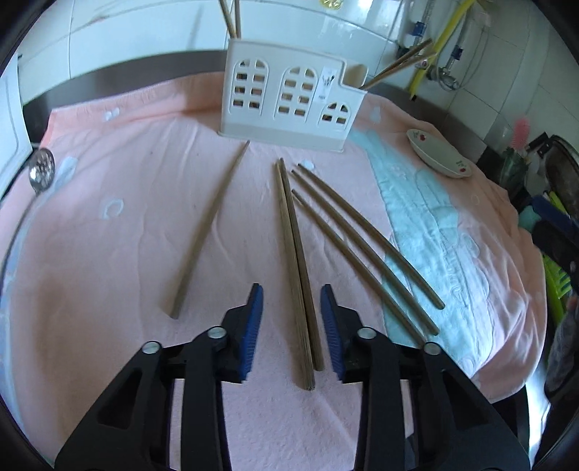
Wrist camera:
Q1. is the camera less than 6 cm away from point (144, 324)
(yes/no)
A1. No.

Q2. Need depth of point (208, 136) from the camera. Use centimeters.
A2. 27.9

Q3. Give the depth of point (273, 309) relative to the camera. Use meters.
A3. 0.154

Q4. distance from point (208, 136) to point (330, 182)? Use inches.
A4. 7.2

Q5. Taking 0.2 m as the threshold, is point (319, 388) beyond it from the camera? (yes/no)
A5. No.

